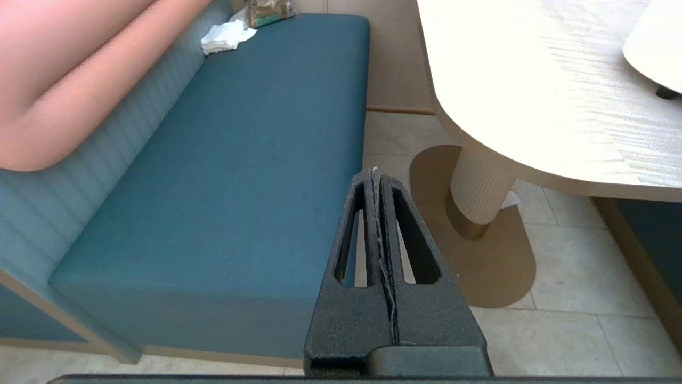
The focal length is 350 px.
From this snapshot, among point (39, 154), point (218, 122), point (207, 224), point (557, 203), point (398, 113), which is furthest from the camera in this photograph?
point (398, 113)

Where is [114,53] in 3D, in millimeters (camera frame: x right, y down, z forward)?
(-441, -273, 654)

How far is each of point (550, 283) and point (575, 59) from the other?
2.591 feet

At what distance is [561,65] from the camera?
19.83 inches

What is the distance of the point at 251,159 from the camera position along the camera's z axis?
0.803 m

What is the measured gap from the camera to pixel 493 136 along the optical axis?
0.391m

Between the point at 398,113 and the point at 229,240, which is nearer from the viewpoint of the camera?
the point at 229,240

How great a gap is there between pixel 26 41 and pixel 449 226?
115.4cm

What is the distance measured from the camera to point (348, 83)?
1.019 metres

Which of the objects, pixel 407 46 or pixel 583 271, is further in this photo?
pixel 407 46

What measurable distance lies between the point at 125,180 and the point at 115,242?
17.0 centimetres

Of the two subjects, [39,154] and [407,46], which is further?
[407,46]

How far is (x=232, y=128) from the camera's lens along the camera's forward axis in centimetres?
87.8

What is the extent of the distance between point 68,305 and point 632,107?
3.389ft

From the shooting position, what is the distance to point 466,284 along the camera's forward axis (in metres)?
1.071

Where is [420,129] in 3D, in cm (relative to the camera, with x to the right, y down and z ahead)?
(35.7, -30.5, 160.3)

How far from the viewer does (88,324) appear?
0.745 meters

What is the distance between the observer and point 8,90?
1.613 feet

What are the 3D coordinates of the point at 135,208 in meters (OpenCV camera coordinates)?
(-0.435, 0.026, 0.714)

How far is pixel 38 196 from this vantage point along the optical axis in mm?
600

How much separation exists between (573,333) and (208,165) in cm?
108.4

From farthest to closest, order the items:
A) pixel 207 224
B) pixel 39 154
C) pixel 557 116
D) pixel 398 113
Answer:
pixel 398 113 > pixel 207 224 > pixel 39 154 > pixel 557 116

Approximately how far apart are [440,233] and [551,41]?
0.745 meters
